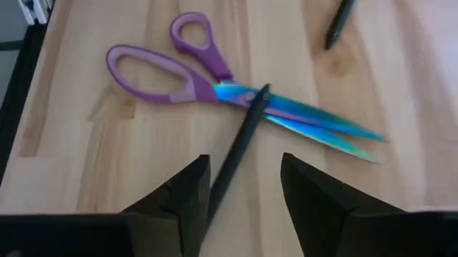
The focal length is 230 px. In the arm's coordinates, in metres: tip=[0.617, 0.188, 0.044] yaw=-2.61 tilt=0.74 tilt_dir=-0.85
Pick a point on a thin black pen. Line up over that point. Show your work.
Thin black pen: pixel (240, 154)
Where the gripper would land: (256, 181)
Gap right in the picture ≈ -0.010 m
Gap up in the picture ≈ 0.016 m
Picture right, in the arm's axes = (cos(yaw), sin(yaw)) = (cos(-2.61), sin(-2.61)) = (-0.862, -0.507)
Picture up, in the arm's axes = (-sin(yaw), cos(yaw)) = (0.507, -0.862)
Move = gap right × picture right + gap up × picture up = -0.010 × (-0.862, -0.507) + 0.016 × (0.507, -0.862) = (0.017, -0.009) m
Target = tip + move = (0.617, 0.188) + (0.017, -0.009) = (0.634, 0.179) m
Distance to move = √(0.017² + (-0.009)²) = 0.019 m
Already lined up (within 0.02 m)? 0.019 < 0.02, so yes
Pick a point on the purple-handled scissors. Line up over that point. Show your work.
Purple-handled scissors: pixel (214, 90)
Where the gripper would land: (256, 181)
Gap right in the picture ≈ -0.027 m
Gap up in the picture ≈ 0.064 m
Picture right, in the arm's axes = (cos(yaw), sin(yaw)) = (cos(-2.61), sin(-2.61)) = (-0.862, -0.507)
Picture up, in the arm's axes = (-sin(yaw), cos(yaw)) = (0.507, -0.862)
Move = gap right × picture right + gap up × picture up = -0.027 × (-0.862, -0.507) + 0.064 × (0.507, -0.862) = (0.056, -0.041) m
Target = tip + move = (0.617, 0.188) + (0.056, -0.041) = (0.673, 0.147) m
Distance to move = √(0.056² + (-0.041)²) = 0.069 m
Already lined up (within 0.02 m)? 0.069 ≥ 0.02, so no
